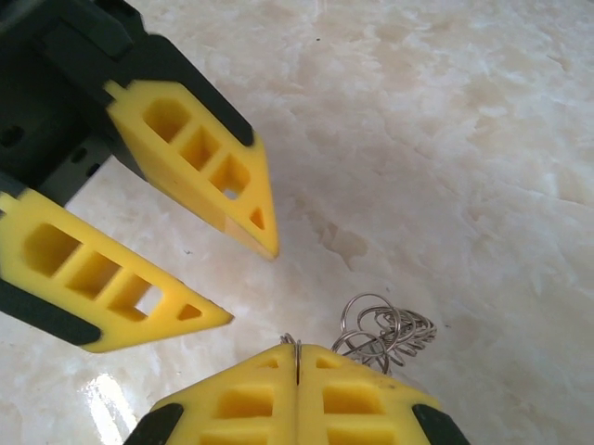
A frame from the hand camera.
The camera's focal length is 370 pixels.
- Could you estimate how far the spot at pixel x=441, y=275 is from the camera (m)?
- approximately 0.275 meters
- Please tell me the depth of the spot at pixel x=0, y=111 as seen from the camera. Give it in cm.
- approximately 9.0 centimeters
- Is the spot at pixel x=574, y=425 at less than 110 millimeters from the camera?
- no
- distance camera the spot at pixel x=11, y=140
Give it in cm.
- approximately 9.8 centimeters
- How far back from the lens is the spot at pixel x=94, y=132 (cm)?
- approximately 12.8 centimeters
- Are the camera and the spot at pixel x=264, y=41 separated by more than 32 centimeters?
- yes
